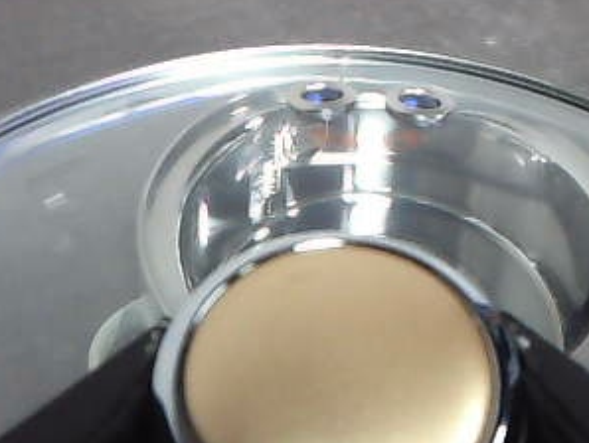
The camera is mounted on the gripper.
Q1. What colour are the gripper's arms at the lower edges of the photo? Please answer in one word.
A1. Black

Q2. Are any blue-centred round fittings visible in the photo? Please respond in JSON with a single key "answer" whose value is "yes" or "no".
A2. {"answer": "yes"}

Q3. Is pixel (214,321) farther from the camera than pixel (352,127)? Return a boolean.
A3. false

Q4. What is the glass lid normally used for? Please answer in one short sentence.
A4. It is used to cover a pot or pan during cooking.

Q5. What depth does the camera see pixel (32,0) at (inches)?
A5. 30.5 in

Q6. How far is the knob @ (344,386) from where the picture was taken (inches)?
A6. 3.9 in

